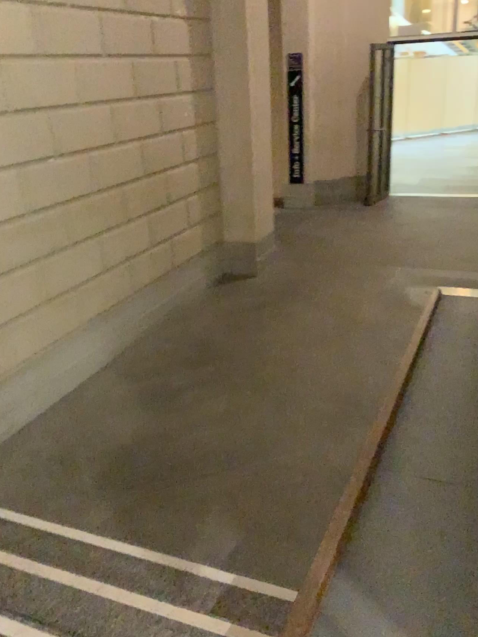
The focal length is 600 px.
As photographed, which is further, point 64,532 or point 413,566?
point 64,532

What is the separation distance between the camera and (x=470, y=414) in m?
3.03

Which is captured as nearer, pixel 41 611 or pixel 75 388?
pixel 41 611

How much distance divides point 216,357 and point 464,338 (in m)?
1.71

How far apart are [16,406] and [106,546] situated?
4.48ft

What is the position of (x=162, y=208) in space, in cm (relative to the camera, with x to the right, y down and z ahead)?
(-63, -91, 495)

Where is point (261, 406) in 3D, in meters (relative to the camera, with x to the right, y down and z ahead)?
(0.14, 0.53, 3.70)

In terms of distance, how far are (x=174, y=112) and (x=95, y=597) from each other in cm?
391

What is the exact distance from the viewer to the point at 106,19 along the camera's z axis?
394cm

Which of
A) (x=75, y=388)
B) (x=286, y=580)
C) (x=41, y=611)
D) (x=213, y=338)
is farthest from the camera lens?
(x=213, y=338)

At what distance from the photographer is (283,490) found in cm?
295

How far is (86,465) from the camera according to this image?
10.5 feet

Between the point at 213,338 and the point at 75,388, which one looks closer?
the point at 75,388

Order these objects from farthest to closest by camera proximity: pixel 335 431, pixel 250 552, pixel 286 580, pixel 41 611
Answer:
pixel 335 431, pixel 250 552, pixel 286 580, pixel 41 611

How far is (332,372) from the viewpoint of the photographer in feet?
13.3

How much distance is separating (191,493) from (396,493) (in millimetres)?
1031

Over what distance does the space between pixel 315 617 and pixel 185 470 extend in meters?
1.44

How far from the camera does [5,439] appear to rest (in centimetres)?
343

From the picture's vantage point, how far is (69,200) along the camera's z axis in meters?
3.78

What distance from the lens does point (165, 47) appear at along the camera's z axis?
4.72 metres

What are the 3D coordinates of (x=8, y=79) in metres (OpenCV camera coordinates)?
(-1.24, -1.28, 3.19)

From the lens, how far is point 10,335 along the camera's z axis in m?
3.45

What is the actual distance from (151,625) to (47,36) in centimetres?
312
